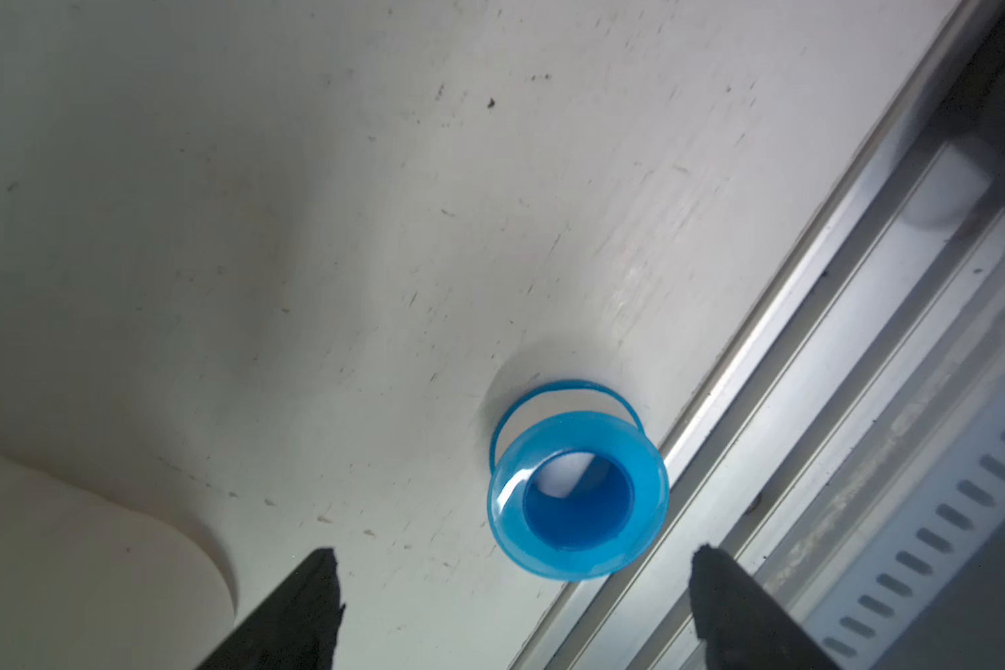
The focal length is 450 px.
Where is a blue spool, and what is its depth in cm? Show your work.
Position in the image: (574, 530)
Opposite edges: (491, 478), (668, 483)
Size in pixels = sqrt((668 - 491)^2 + (483 - 478)^2) = 177 px
Real size ≈ 5.1 cm
Depth = focal length * real size / size in pixels = 450 * 5.1 / 177 = 13.0 cm
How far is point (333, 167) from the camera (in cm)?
12.4
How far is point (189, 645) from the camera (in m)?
0.12
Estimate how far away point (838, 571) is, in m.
0.17
